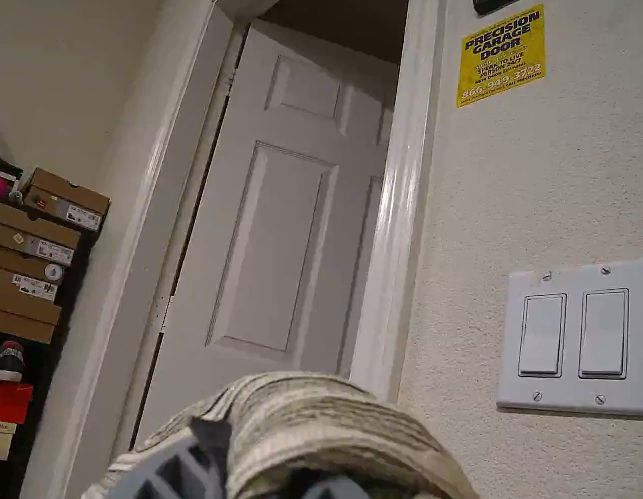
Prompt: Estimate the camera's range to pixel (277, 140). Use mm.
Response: 1412 millimetres

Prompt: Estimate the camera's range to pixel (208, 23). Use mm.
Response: 1460 millimetres

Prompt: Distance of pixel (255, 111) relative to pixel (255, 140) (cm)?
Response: 9.6 centimetres

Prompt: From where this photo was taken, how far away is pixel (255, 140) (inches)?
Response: 54.7 inches

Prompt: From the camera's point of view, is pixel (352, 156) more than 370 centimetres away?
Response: no

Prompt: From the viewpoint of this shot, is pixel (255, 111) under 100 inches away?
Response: yes

